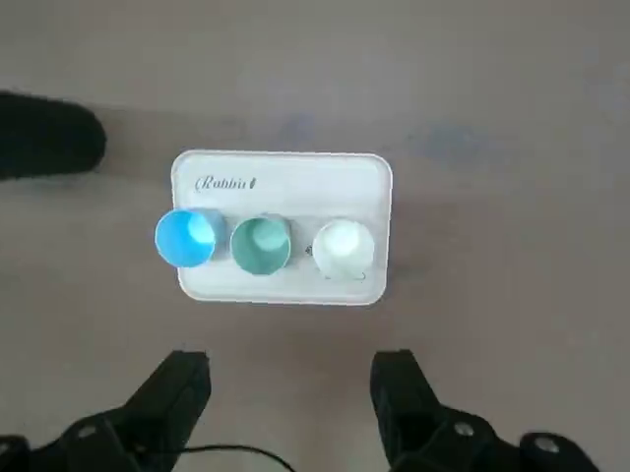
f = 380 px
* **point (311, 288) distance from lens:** 57.4 centimeters
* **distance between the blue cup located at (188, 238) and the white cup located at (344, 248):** 22.0 centimeters
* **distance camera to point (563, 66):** 49.1 centimeters
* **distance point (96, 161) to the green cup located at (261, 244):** 25.7 centimeters
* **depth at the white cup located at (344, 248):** 55.8 centimeters
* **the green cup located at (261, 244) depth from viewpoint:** 55.0 centimeters
